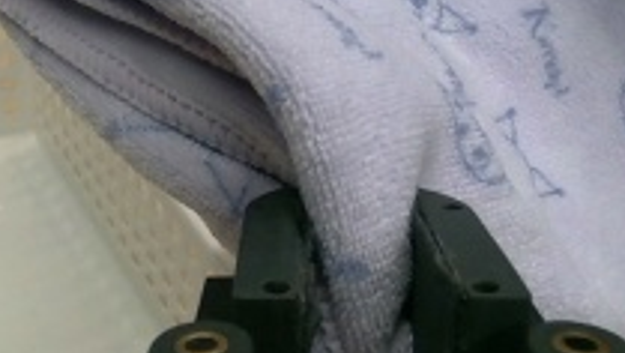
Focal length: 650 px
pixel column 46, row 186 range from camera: 37.2cm
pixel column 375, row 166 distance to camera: 8.1cm
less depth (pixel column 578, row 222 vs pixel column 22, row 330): pixel column 578, row 222
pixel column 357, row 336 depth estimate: 9.1cm
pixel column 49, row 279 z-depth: 32.4cm
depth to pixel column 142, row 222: 30.2cm
